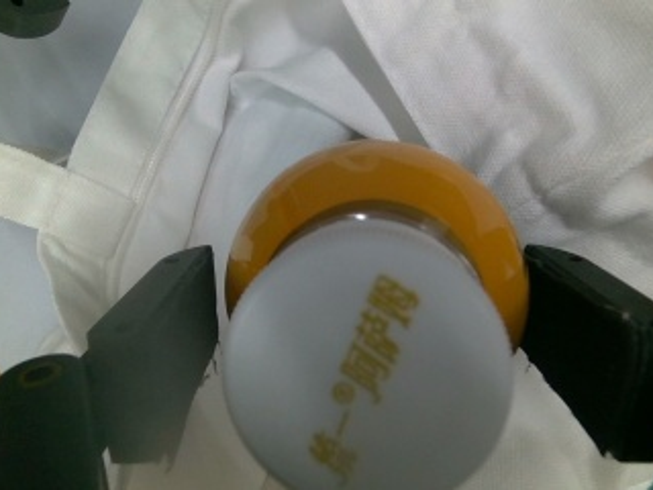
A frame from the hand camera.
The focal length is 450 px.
### Distance of the spot at pixel column 578, row 131 from the lens? Round it.
In camera coordinates, the spot at pixel column 578, row 131 has a depth of 10 centimeters.

### How far is the bottle at pixel column 376, row 184 to the spot at pixel column 578, row 131? Round it.
As the crow flies, the bottle at pixel column 376, row 184 to the spot at pixel column 578, row 131 is 5 centimeters.

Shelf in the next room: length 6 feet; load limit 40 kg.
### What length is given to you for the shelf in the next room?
6 feet

### How far apart are the spot at pixel column 396, row 99 and the spot at pixel column 190, row 323 in real space, point to point? Round it.
From the spot at pixel column 396, row 99 to the spot at pixel column 190, row 323 it is 9 centimeters.

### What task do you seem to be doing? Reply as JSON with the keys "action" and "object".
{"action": "grasping", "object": "bottle"}

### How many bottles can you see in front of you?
There is one bottle.

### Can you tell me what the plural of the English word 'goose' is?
The plural of 'goose' is 'geese'.

### Checking: how far is the spot at pixel column 276, row 215 from the spot at pixel column 160, row 241? Round it.
The distance separating the spot at pixel column 276, row 215 and the spot at pixel column 160, row 241 is roughly 11 centimeters.

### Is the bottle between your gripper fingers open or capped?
The bottle is capped.

